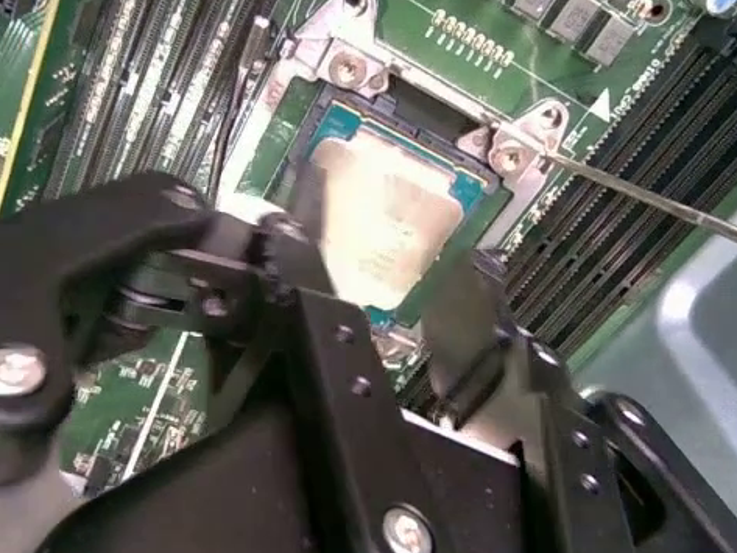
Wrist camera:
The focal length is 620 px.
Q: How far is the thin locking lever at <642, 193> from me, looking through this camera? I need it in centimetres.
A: 12.3 centimetres
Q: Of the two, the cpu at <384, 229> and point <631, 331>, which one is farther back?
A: Point <631, 331>
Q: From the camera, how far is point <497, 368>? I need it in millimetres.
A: 128 millimetres
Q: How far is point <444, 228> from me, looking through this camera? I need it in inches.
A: 6.4 inches
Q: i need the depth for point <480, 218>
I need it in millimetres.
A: 170 millimetres
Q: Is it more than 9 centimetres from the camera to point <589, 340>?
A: Yes
